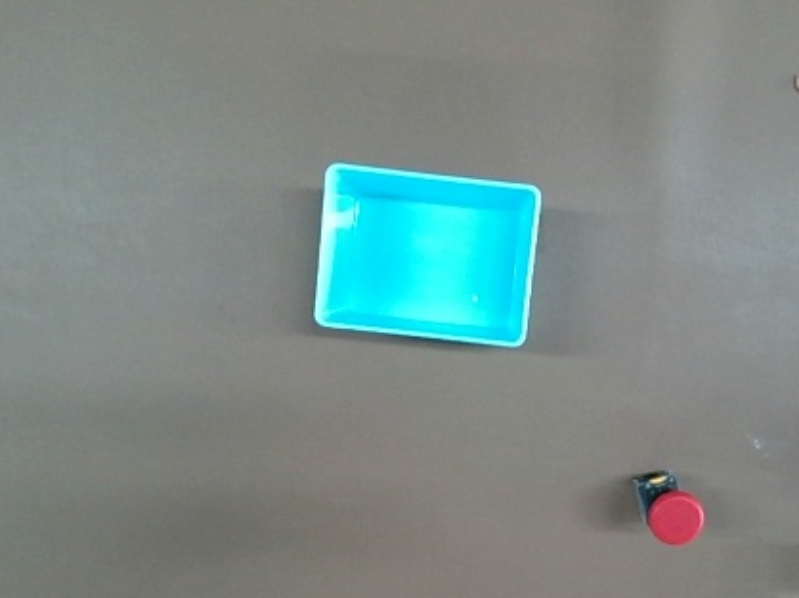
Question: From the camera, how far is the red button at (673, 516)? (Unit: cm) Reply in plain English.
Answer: The estimated depth of the red button at (673, 516) from the camera is 51.7cm.

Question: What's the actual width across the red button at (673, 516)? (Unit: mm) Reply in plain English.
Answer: The physical width of the red button at (673, 516) comes out to 38mm.

